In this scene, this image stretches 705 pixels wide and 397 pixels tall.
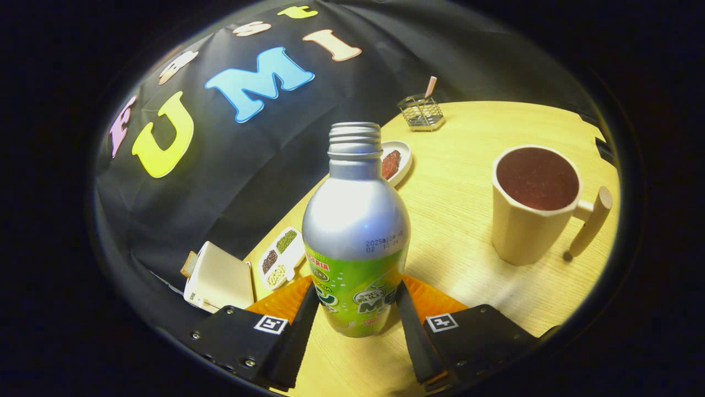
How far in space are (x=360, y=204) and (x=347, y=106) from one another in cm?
64.4

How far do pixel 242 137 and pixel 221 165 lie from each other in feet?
0.392

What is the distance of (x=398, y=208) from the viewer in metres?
0.090

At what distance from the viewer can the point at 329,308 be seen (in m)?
0.110

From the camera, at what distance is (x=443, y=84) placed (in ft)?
1.835

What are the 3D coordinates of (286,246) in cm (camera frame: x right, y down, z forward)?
(-15.2, 9.9, 35.2)

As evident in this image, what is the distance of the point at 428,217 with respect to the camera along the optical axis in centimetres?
23.4

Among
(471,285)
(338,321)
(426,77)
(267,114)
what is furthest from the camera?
(426,77)

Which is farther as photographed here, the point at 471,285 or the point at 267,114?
the point at 267,114

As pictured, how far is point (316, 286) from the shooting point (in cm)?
11.0

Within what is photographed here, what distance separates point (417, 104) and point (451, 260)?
435 millimetres

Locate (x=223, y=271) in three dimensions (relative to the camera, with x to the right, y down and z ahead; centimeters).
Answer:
(-27.9, 15.5, 27.2)

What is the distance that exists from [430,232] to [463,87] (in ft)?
2.490

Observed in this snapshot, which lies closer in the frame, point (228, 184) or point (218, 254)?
point (218, 254)

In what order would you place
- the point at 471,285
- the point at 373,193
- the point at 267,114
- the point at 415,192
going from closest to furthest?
1. the point at 373,193
2. the point at 471,285
3. the point at 415,192
4. the point at 267,114

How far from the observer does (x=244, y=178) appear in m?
0.471

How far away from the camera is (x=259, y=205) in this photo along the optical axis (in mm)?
518

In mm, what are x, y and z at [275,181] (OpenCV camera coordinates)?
(-261, -89, 525)

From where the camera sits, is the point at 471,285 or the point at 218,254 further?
the point at 218,254

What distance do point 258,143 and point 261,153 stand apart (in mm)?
39

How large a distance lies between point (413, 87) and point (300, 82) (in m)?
0.560

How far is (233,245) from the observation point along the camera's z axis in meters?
0.501

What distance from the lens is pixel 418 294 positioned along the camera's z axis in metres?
0.103
